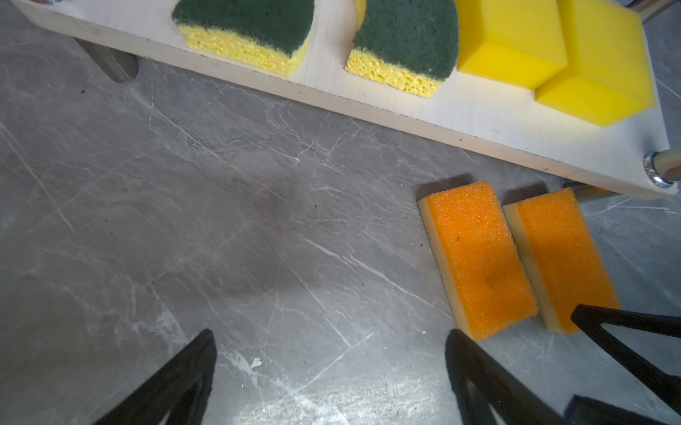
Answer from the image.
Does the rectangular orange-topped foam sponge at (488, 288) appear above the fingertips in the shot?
Yes.
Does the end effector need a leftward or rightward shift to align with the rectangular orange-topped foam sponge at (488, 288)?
Right.
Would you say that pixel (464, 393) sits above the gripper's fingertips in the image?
No.
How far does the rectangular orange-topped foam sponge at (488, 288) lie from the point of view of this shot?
20.0 centimeters.
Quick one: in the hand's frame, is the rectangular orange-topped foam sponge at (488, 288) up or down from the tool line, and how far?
Down: 5.8 centimeters.
